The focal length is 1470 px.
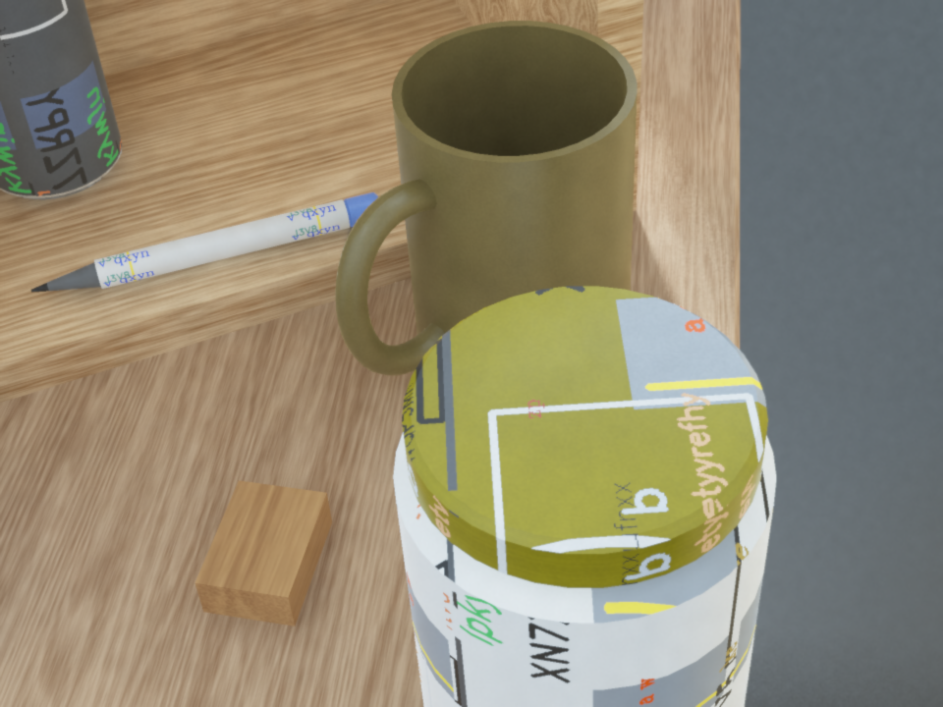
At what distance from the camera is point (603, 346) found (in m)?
0.319

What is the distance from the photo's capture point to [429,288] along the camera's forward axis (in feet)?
1.562

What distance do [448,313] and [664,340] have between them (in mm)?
164

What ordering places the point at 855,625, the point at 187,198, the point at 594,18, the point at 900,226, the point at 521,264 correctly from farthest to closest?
the point at 900,226 > the point at 855,625 > the point at 187,198 > the point at 594,18 > the point at 521,264

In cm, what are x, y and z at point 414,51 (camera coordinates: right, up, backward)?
(-2.4, 12.8, -62.6)

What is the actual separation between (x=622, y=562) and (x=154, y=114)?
38.2cm

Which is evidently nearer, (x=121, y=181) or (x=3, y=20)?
(x=3, y=20)

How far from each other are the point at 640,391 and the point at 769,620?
98.8 cm

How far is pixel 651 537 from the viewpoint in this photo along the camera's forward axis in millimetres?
283

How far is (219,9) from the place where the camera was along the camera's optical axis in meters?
0.626

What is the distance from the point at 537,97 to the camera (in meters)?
0.491

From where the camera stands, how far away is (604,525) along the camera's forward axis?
11.19 inches

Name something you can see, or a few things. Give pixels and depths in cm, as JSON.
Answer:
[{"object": "jar", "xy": [584, 506], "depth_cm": 28.8}, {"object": "pen", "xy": [214, 245], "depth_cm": 52.8}]

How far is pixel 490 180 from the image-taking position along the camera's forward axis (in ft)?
1.404

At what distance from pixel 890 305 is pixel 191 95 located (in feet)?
3.466

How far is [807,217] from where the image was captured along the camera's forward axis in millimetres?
1619

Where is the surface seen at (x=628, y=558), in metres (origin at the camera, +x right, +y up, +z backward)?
(0.030, -0.039, -0.284)

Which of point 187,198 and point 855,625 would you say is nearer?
point 187,198
